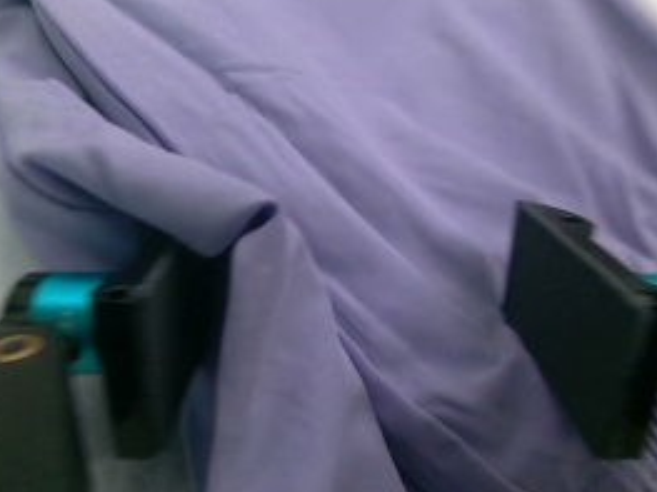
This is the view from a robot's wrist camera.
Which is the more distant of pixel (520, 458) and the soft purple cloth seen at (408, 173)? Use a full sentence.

From the camera's viewpoint, the farther of pixel (520, 458) and the soft purple cloth seen at (408, 173) is the soft purple cloth seen at (408, 173).

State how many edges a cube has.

twelve edges

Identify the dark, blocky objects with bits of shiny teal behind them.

They look like the black fingers of a gripper.

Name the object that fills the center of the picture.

a purple cloth

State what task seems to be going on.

handling or folding fabric

